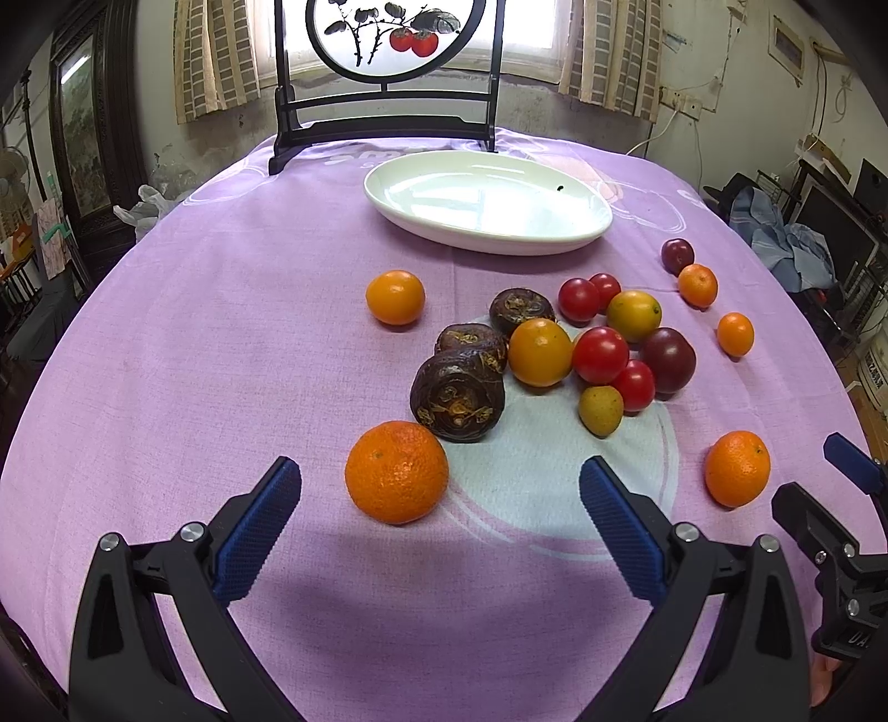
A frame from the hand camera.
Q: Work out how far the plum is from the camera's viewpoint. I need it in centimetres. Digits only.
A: 17.2
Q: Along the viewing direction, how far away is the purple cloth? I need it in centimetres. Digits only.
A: 20.2
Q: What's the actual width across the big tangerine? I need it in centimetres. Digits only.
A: 4.2
